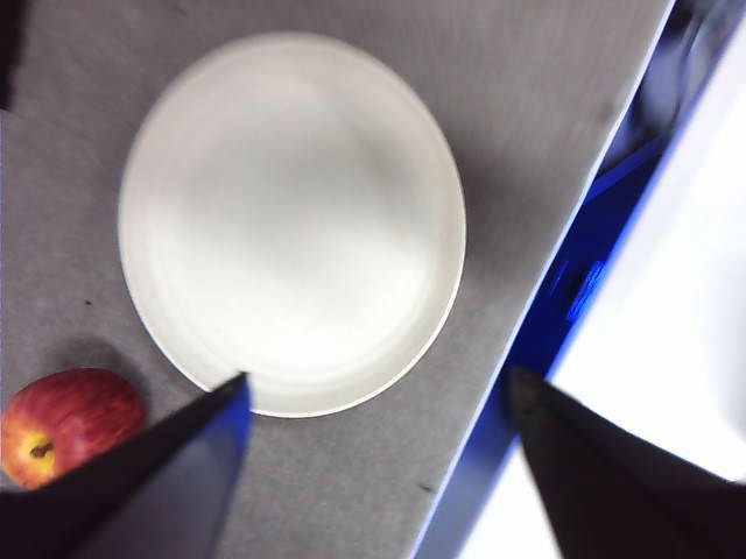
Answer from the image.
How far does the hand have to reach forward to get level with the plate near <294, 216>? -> Roughly 0.193 m.
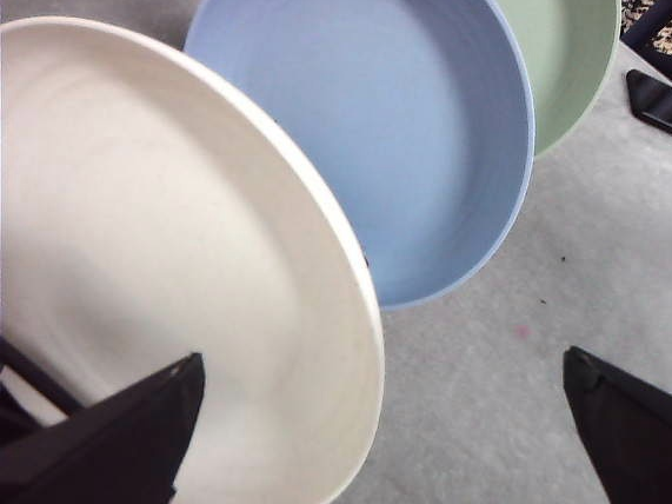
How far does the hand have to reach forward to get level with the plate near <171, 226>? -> Roughly 0.092 m.
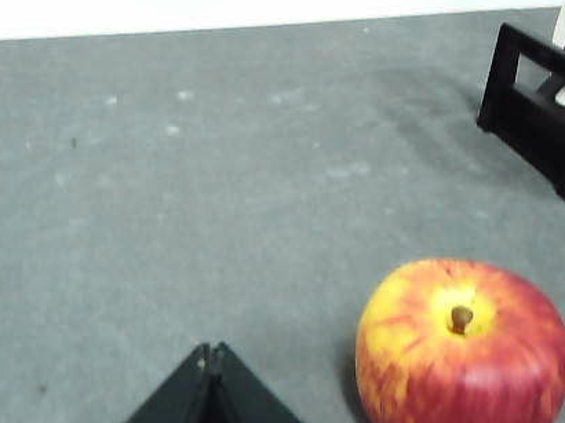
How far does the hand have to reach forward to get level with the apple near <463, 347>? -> Roughly 0.076 m.
